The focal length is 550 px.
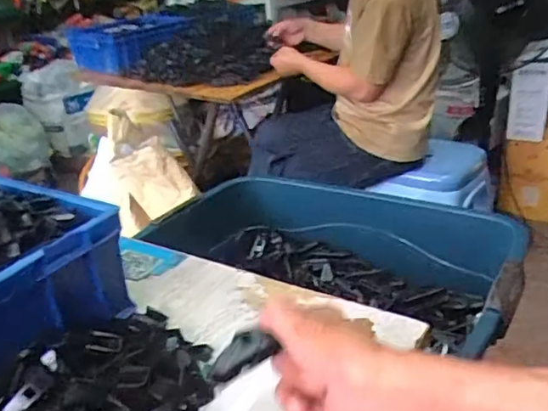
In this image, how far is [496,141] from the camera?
2.004 m

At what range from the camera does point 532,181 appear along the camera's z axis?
210.0cm

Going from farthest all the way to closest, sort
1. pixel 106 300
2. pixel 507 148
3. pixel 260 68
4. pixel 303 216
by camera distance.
pixel 507 148 → pixel 260 68 → pixel 303 216 → pixel 106 300

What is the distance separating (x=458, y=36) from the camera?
6.411 feet

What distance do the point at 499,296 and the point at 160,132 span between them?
185.2cm

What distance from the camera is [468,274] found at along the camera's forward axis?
0.881 meters

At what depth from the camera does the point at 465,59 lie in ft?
6.158

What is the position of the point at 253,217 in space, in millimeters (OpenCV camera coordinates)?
(-39, 23, 1050)

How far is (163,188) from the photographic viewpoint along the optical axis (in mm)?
1794

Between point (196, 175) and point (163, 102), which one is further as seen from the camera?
point (163, 102)

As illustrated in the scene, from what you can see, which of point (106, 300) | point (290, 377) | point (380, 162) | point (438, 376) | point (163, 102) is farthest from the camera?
point (163, 102)

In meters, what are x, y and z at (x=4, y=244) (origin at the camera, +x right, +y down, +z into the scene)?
(-0.252, 0.036, 0.520)

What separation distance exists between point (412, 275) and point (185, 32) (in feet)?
5.151

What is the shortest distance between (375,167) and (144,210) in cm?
79.1

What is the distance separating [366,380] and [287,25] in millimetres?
1564

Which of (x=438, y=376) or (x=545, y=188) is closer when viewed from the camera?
(x=438, y=376)

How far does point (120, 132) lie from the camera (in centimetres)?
184.2

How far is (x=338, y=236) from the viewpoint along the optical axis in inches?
39.42

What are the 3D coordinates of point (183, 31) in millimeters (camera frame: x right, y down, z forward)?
(-355, -684, 2179)

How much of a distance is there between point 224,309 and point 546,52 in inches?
67.01

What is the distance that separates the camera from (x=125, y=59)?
6.629 ft

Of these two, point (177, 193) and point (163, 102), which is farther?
point (163, 102)

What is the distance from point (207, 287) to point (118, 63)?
164.4 cm
